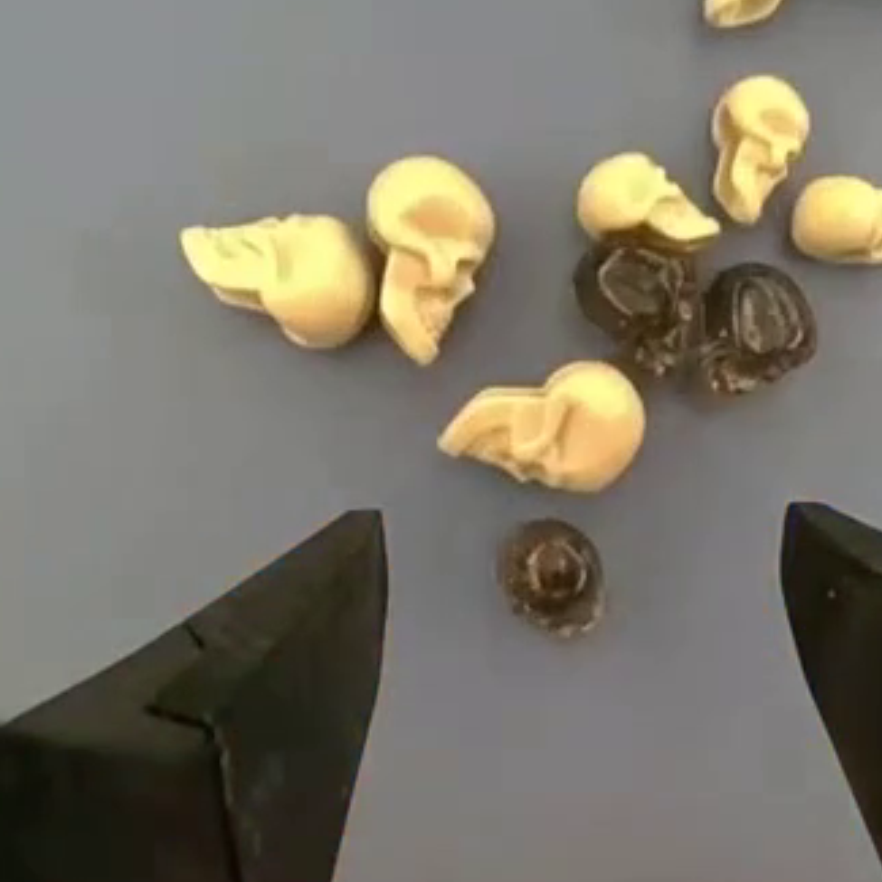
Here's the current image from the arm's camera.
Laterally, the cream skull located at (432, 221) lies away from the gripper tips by 0.9 inches left.
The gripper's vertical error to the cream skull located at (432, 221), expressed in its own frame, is 1.3 inches up.
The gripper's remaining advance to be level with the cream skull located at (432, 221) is 2.1 inches.
